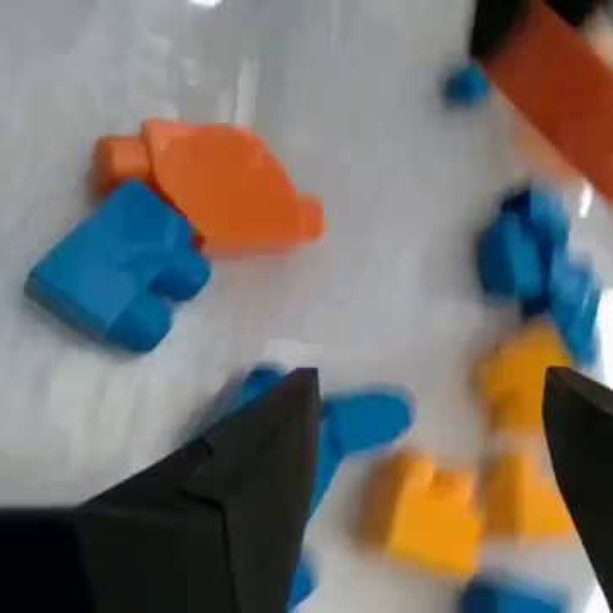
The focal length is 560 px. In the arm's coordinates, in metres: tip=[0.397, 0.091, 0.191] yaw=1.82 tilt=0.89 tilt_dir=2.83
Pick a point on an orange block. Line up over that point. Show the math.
Orange block: at (217, 179)
Going straight down, the gripper lands at: (170, 464)
Offset right in the picture ~ -0.005 m, ignoring height (the point only appears right of the landing spot because of the viewpoint)
Offset up in the picture ~ 0.136 m
Picture right, in the arm's axes = (cos(yaw), sin(yaw)) = (cos(1.82), sin(1.82)) = (-0.247, 0.969)
Picture up, in the arm's axes = (-sin(yaw), cos(yaw)) = (-0.969, -0.247)
Move = offset right * picture right + offset up * picture up = -0.005 * (-0.247, 0.969) + 0.136 * (-0.969, -0.247) = (-0.131, -0.038) m
New position = tip + move = (0.397, 0.091) + (-0.131, -0.038) = (0.266, 0.053) m
Length of the move = sqrt((-0.131)**2 + (-0.038)**2) = 0.136 m
Already lined up (within 0.02 m)? 0.136 >= 0.02, so no
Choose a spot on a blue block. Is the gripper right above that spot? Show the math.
Blue block: at (125, 264)
Going straight down, the gripper lands at: (170, 464)
Offset right in the picture ~ -0.039 m
Offset up in the picture ~ 0.080 m
Picture right, in the arm's axes = (cos(yaw), sin(yaw)) = (cos(1.82), sin(1.82)) = (-0.247, 0.969)
Picture up, in the arm's axes = (-sin(yaw), cos(yaw)) = (-0.969, -0.247)
Move = offset right * picture right + offset up * picture up = -0.039 * (-0.247, 0.969) + 0.080 * (-0.969, -0.247) = (-0.068, -0.058) m
New position = tip + move = (0.397, 0.091) + (-0.068, -0.058) = (0.329, 0.033) m
Length of the move = sqrt((-0.068)**2 + (-0.058)**2) = 0.089 m
Lined up (within 0.02 m)? 0.089 >= 0.02, so no
